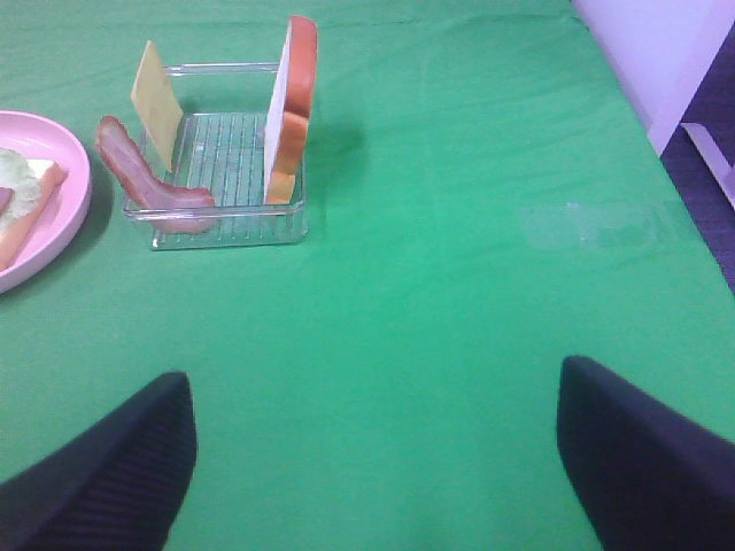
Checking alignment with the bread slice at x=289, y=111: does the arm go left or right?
left
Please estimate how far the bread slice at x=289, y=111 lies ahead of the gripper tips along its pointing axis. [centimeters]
~31.1cm
